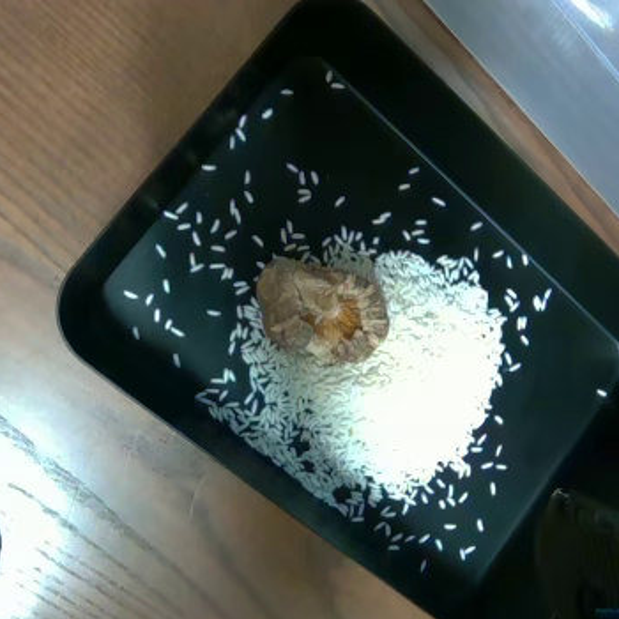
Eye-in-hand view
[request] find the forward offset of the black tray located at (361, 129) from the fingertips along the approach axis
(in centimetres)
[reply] That'd be 22.4 cm.
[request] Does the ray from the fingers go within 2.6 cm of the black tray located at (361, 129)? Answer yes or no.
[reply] no
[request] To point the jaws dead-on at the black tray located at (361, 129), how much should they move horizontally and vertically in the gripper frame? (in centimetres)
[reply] It's 4.6 cm right and 3.1 cm up in the gripper's frame.
